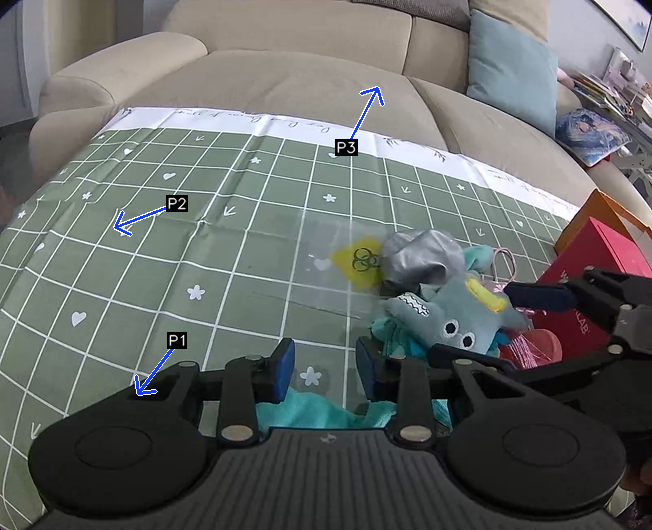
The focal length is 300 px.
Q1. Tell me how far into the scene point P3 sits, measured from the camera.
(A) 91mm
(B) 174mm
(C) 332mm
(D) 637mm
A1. (D)

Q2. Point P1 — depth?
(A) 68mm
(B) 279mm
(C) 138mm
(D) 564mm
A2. (A)

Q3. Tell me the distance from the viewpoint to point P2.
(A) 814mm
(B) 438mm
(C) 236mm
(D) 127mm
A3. (C)

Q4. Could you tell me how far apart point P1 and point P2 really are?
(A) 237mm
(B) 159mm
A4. (A)

